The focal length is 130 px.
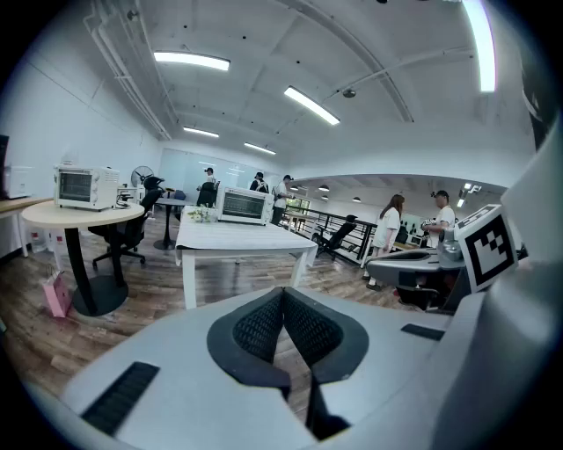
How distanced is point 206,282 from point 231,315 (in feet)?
5.60

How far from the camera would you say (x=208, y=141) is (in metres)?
4.59

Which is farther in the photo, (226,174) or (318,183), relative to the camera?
(318,183)

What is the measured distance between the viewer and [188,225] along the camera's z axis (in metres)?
0.71

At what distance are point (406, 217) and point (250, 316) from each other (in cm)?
518.7

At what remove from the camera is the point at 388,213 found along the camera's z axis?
1908 mm

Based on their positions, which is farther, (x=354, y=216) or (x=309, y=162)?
(x=309, y=162)

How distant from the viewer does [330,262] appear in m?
2.90

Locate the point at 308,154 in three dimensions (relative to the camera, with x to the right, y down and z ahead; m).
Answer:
(1.083, -2.909, 5.158)

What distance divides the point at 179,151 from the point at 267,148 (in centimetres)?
371.6

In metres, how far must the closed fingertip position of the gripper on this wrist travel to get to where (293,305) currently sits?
0.02

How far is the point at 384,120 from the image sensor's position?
2.52 metres

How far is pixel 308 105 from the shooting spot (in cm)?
201.2

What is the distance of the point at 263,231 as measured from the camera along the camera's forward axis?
1003mm

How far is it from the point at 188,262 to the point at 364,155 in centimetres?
450.6

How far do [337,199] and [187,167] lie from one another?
6524 mm

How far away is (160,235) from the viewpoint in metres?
2.22

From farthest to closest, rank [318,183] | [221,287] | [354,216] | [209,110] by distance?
[318,183] → [209,110] → [354,216] → [221,287]

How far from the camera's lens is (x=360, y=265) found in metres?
2.94

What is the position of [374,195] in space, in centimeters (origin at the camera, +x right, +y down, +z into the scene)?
(345.7, -105.2, 438.1)

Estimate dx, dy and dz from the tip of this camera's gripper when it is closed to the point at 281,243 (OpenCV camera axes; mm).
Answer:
(-16, 71, 684)

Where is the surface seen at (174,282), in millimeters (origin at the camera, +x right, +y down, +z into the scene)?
(-1216, 670, 1185)

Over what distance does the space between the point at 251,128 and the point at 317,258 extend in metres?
5.38

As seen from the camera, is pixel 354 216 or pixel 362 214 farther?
pixel 362 214

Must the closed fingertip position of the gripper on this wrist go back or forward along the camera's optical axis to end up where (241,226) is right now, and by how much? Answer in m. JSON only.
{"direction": "forward", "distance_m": 0.900}

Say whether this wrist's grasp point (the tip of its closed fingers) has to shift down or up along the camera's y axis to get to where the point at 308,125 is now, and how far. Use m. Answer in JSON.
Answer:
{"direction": "up", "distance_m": 3.560}

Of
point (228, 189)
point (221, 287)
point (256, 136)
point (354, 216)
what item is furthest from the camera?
point (256, 136)
